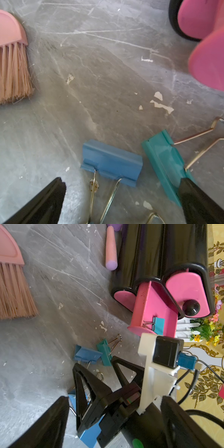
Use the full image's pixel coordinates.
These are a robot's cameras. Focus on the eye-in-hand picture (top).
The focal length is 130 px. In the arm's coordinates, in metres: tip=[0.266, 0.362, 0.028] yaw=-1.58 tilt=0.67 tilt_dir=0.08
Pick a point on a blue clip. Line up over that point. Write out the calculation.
Blue clip: pixel (111, 169)
Where the gripper would land: (121, 178)
Error right in the picture ~ -0.008 m
Error up in the picture ~ 0.008 m
Picture right, in the arm's axes = (cos(yaw), sin(yaw)) = (cos(-1.58), sin(-1.58)) = (-0.009, -1.000)
Picture up, in the arm's axes = (-sin(yaw), cos(yaw)) = (1.000, -0.009)
Move = error right * picture right + error up * picture up = -0.008 * (-0.009, -1.000) + 0.008 * (1.000, -0.009) = (0.008, 0.008) m
Goal = tip + move = (0.266, 0.362) + (0.008, 0.008) = (0.274, 0.370) m
Distance to move = sqrt(0.008**2 + 0.008**2) = 0.011 m
Lined up to begin with (within 0.02 m)? 0.011 < 0.02, so yes
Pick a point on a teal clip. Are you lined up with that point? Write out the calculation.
Teal clip: pixel (165, 158)
Where the gripper would land: (121, 178)
Error right in the picture ~ 0.038 m
Error up in the picture ~ 0.016 m
Picture right, in the arm's axes = (cos(yaw), sin(yaw)) = (cos(-1.58), sin(-1.58)) = (-0.009, -1.000)
Picture up, in the arm's axes = (-sin(yaw), cos(yaw)) = (1.000, -0.009)
Move = error right * picture right + error up * picture up = 0.038 * (-0.009, -1.000) + 0.016 * (1.000, -0.009) = (0.016, -0.038) m
Goal = tip + move = (0.266, 0.362) + (0.016, -0.038) = (0.282, 0.324) m
Distance to move = sqrt(0.016**2 + (-0.038)**2) = 0.041 m
Lined up (within 0.02 m)? 0.041 >= 0.02, so no
